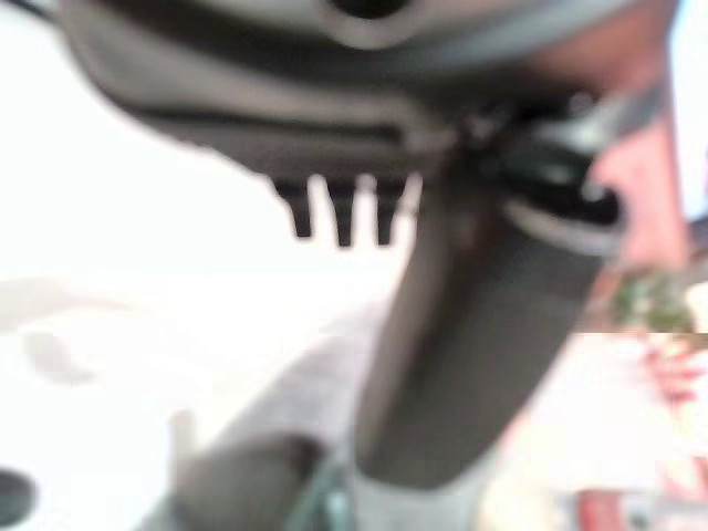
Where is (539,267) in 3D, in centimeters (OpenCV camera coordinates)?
(2.5, -0.2, 4.9)

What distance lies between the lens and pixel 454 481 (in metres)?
0.090

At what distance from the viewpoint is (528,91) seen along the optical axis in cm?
4.8

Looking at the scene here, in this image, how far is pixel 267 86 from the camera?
0.046 meters

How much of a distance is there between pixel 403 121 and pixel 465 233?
20 millimetres

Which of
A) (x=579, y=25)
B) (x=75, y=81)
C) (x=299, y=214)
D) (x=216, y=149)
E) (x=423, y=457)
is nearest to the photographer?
(x=579, y=25)

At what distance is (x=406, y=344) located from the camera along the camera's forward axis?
70mm

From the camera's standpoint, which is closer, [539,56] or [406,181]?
[539,56]

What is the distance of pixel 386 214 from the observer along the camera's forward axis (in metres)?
0.117

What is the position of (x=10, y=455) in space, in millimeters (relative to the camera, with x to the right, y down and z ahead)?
(-365, 179, 330)

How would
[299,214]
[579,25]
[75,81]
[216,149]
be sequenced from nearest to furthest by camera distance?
[579,25] < [216,149] < [299,214] < [75,81]

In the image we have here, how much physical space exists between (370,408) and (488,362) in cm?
4.1

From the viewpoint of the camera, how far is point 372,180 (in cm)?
8.7

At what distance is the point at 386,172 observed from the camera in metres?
0.070

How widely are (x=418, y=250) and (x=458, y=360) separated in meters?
0.022

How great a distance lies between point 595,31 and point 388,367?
0.221 feet

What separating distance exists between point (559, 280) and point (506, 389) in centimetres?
2.6

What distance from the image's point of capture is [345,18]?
40mm

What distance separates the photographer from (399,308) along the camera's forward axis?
0.073 m

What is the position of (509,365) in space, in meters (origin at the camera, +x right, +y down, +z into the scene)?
(0.025, 0.016, 0.060)

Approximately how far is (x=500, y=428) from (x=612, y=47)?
0.226 feet

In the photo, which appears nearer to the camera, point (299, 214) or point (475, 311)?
point (475, 311)

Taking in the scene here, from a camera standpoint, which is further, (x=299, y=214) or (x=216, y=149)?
(x=299, y=214)
